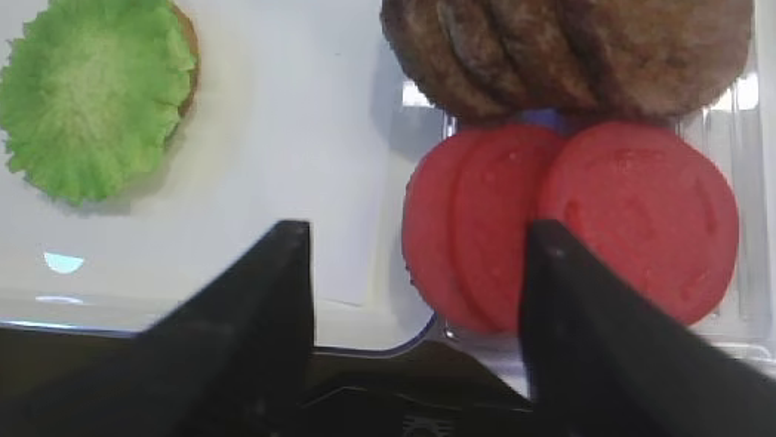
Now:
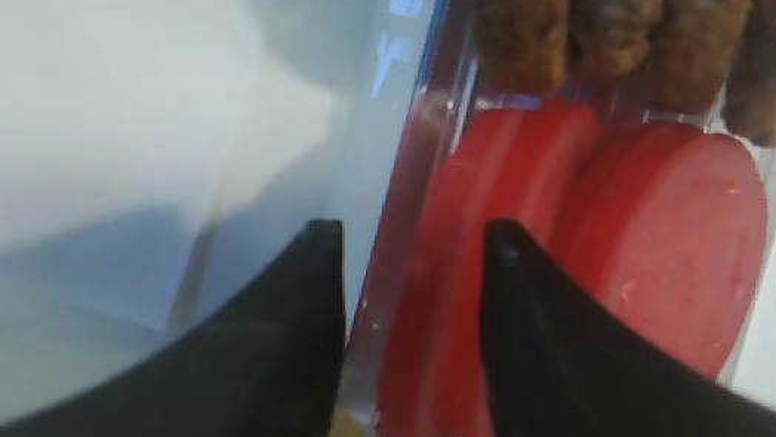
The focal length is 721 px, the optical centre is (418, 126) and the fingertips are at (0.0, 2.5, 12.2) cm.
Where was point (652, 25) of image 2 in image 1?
[499, 64]
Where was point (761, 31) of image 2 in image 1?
[583, 52]
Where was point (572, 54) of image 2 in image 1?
[483, 92]
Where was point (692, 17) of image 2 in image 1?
[518, 54]
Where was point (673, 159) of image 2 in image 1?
[578, 138]
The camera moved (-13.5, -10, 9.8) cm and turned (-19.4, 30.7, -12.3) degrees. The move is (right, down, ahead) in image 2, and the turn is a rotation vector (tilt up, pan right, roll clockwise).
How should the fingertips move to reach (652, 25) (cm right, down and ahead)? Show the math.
In image 1: (499, 64)
Lens distortion: small
Corrected for the turn = (499, 64) rotated by (19.4, -30.7, 12.3) degrees = (125, -247)
Parallax in x = 125 - 652 = -527 px
Pixels from centre = 125 - 418 = -293 px
Depth = (focal length * move right - pixels from centre * move ahead) / parallax = (721 * (-13.5) - (-293) * 9.8) / (-527) = (-9733.5 - (-2871.4)) / (-527) = -6862.1 / (-527) = 13.0 cm
Right of the camera = (x - centre x) * depth / focal length = (652 - 418) * 13.0 / 721 = 4.2 cm
Down from the camera = (y - centre y) * depth / focal length = (25 - 126) * 13.0 / 721 = -1.8 cm
From the fingertips = (right, down, depth) - fingertips = (4.2, -1.8, 13.0) - (0.0, 2.5, 12.2) = (4.2, -4.3, 0.8) cm
Would the fingertips close on that exact spot? no
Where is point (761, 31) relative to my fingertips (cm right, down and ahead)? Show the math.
In image 1: (583, 52)
Lens distortion: small
Corrected for the turn = (583, 52) rotated by (19.4, -30.7, 12.3) degrees = (226, -225)
Parallax in x = 226 - 761 = -535 px
Pixels from centre = 226 - 418 = -192 px
Depth = (focal length * move right - pixels from centre * move ahead) / parallax = (721 * (-13.5) - (-192) * 9.8) / (-535) = (-9733.5 - (-1881.6)) / (-535) = -7851.9 / (-535) = 14.7 cm
Right of the camera = (x - centre x) * depth / focal length = (761 - 418) * 14.7 / 721 = 7.0 cm
Down from the camera = (y - centre y) * depth / focal length = (31 - 126) * 14.7 / 721 = -1.9 cm
From the fingertips = (right, down, depth) - fingertips = (7.0, -1.9, 14.7) - (0.0, 2.5, 12.2) = (7.0, -4.4, 2.5) cm
Would the fingertips close on that exact spot? no
